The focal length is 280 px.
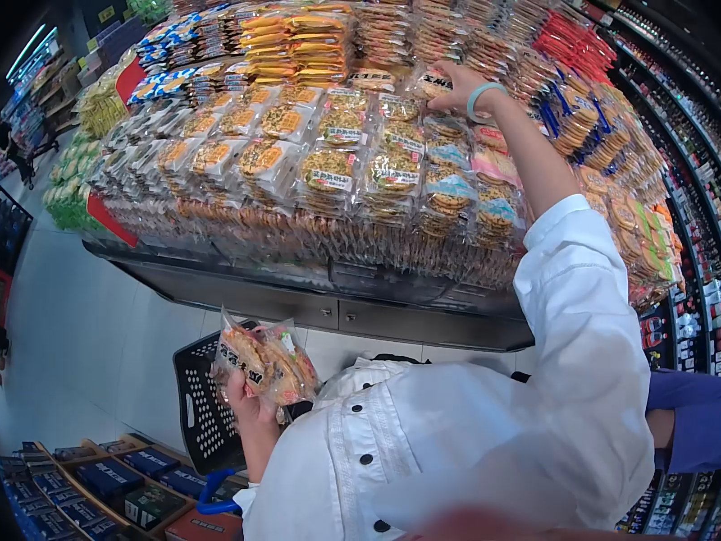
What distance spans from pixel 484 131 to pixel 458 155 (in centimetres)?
10.1

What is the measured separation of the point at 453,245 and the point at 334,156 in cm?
25.8

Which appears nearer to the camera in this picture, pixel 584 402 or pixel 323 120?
pixel 584 402

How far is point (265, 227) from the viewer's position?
19.42 inches

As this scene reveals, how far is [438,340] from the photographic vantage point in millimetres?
1303

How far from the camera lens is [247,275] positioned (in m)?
0.81

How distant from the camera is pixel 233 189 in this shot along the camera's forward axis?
41.3 centimetres

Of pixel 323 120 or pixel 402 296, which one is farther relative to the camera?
pixel 402 296

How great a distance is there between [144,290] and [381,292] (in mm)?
1396

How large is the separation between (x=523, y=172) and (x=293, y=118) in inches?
13.91

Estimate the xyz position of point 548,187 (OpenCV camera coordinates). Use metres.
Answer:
(0.217, -0.101, 0.262)

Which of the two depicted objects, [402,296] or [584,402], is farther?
[402,296]

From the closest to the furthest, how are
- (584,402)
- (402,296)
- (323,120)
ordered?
(584,402)
(323,120)
(402,296)

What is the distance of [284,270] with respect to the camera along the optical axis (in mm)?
731

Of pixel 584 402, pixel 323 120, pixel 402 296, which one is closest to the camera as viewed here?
pixel 584 402

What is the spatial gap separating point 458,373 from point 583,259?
6.78 inches

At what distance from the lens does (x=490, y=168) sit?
40.8 cm

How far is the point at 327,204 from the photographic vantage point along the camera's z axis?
0.42m

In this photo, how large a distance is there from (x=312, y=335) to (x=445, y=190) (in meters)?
1.22

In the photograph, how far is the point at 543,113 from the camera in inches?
17.05

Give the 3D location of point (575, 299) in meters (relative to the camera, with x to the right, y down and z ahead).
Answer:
(0.190, 0.022, 0.192)

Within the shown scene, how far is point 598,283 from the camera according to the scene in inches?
7.16

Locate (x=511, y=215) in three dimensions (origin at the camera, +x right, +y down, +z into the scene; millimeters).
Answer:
(233, -90, 384)
